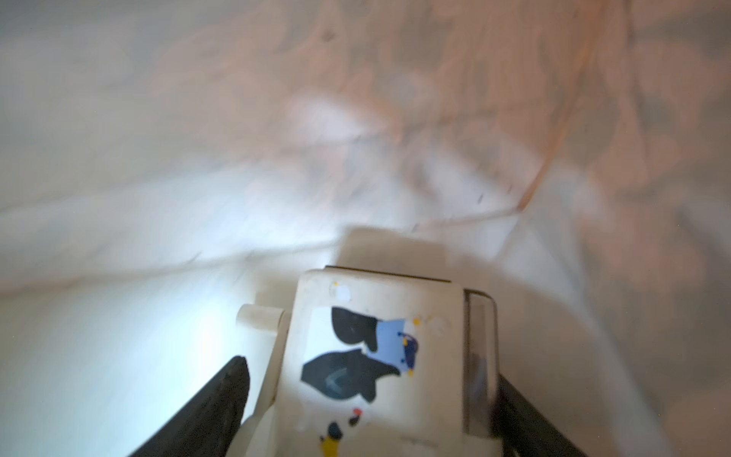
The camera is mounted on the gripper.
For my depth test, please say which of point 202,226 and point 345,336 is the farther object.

point 202,226

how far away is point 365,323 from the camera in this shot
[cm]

7.8 centimetres

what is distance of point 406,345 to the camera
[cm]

7.4 centimetres

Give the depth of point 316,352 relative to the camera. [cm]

7.7 centimetres

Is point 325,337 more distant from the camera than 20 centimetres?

no

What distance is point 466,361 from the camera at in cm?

7.2 centimetres

